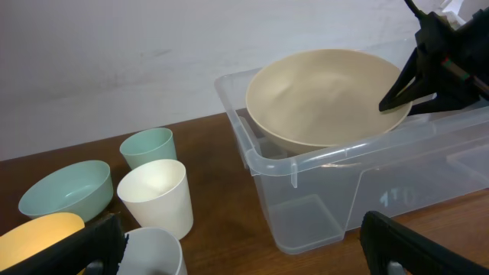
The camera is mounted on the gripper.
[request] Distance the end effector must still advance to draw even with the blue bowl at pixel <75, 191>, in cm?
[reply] 26.3 cm
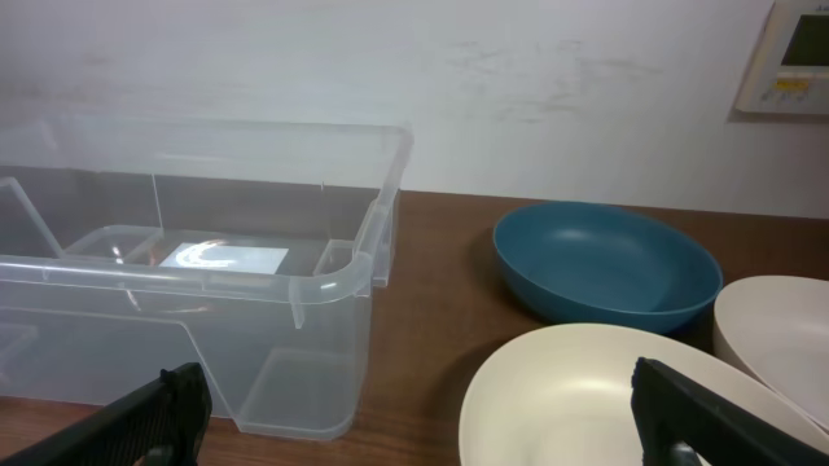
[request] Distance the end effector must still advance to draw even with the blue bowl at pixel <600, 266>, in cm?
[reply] 32.8 cm
